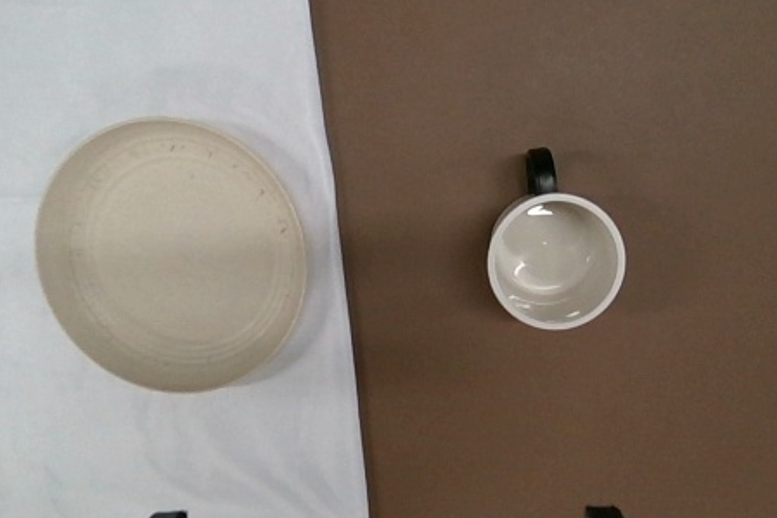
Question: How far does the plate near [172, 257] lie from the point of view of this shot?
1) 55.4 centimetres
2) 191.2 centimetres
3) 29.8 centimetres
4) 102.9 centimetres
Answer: 1) 55.4 centimetres

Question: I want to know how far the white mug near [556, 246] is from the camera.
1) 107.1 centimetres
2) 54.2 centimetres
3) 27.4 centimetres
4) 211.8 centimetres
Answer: 2) 54.2 centimetres

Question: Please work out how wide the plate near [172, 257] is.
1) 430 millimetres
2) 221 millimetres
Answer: 2) 221 millimetres

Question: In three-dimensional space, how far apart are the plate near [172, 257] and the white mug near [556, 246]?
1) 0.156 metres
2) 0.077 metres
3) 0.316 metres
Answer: 3) 0.316 metres

